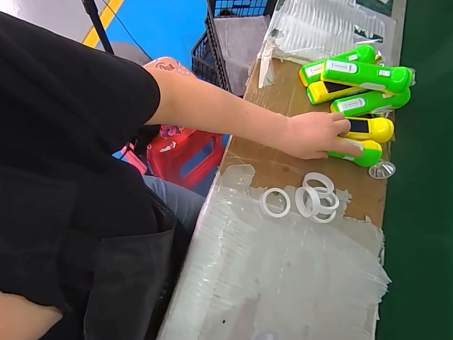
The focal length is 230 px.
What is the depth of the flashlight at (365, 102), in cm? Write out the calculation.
Opposite edges: (330, 108), (410, 97)
Real size ~ 16.6 cm
Size in the image = sqrt((410 - 330)**2 + (108 - 97)**2) = 81 px
Distance from the camera = focal length * real size / size in the image = 230 * 16.6 / 81 = 47.1 cm
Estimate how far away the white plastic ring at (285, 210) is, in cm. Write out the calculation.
Opposite edges: (259, 202), (290, 202)
Real size ~ 5.6 cm
Size in the image = 290 - 259 = 31 px
Distance from the camera = focal length * real size / size in the image = 230 * 5.6 / 31 = 41.5 cm
